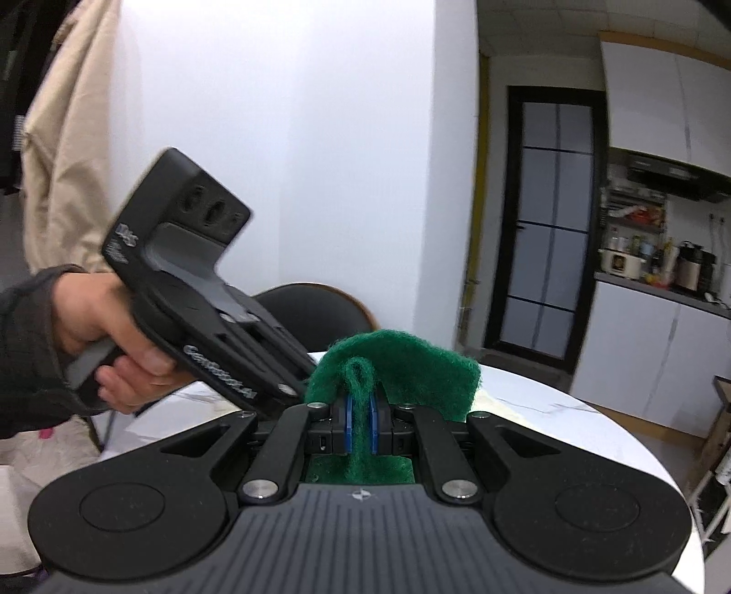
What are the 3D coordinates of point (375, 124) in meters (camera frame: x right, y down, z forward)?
(0.024, -0.386, 0.634)

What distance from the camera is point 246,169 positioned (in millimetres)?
703

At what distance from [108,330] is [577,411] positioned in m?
0.44

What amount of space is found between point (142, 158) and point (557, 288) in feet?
6.46

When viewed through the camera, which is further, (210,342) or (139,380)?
(139,380)

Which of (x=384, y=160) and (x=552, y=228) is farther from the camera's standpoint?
(x=552, y=228)

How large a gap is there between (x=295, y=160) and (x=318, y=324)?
39.0 centimetres

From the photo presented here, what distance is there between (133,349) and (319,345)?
53.8 centimetres

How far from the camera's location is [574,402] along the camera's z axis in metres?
0.34

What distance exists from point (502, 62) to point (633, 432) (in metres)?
2.21

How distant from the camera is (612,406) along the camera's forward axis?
126.8 centimetres

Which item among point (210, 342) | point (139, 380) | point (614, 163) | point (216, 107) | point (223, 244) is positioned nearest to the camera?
point (210, 342)

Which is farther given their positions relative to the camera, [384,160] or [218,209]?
[384,160]

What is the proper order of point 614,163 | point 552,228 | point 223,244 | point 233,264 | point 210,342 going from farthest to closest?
1. point 552,228
2. point 614,163
3. point 233,264
4. point 223,244
5. point 210,342

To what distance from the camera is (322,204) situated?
2.439ft

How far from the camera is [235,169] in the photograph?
2.246ft

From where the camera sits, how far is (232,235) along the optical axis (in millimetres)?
210

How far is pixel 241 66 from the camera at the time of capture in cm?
59.0

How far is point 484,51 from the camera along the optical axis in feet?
5.27

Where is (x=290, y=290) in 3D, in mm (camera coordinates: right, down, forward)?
(-164, -46, 754)

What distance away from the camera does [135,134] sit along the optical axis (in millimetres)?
484

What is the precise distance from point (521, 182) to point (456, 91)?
1342 millimetres

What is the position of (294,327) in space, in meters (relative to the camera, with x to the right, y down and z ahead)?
(-0.146, 0.034, 0.717)
